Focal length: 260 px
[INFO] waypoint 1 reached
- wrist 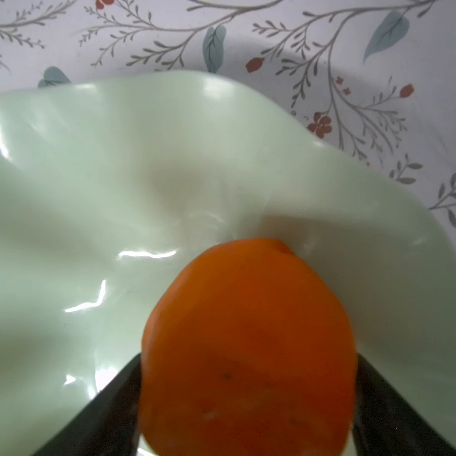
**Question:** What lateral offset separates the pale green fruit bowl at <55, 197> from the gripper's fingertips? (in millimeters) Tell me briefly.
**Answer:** About 74 millimeters left.

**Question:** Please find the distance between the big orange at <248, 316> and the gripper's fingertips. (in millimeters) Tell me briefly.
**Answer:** Approximately 33 millimeters.

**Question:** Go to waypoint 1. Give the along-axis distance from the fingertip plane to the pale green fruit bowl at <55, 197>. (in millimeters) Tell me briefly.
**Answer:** 33 millimeters in the pointing direction.

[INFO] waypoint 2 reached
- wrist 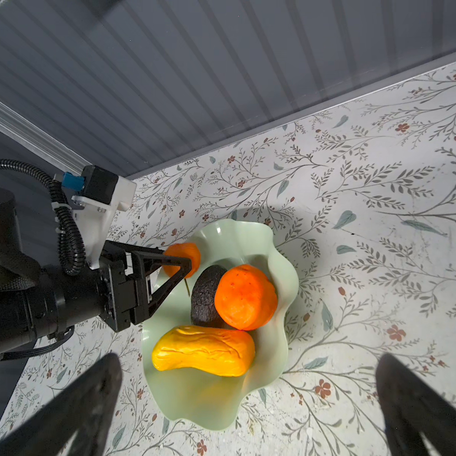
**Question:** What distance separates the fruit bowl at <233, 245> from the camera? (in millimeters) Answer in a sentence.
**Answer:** The depth is 365 millimeters.

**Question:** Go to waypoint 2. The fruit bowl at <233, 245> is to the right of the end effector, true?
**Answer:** nope

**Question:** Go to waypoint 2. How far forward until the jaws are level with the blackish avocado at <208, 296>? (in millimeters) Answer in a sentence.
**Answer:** I'd say 196 millimeters.

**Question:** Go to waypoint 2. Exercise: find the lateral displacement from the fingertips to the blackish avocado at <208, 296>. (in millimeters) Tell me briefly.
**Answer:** For the blackish avocado at <208, 296>: 50 millimeters left.

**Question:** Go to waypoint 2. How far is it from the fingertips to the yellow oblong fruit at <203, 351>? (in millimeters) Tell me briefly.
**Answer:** Roughly 216 millimeters.

